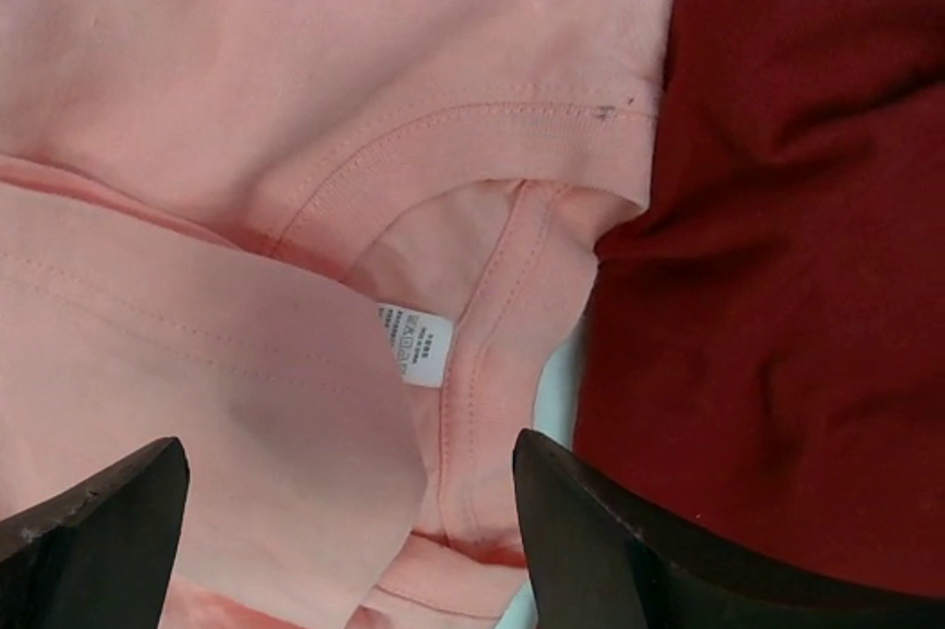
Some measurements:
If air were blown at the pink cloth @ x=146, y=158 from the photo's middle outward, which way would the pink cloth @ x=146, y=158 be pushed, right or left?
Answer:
Left.
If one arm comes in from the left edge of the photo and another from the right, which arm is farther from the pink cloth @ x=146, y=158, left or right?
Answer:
Right.
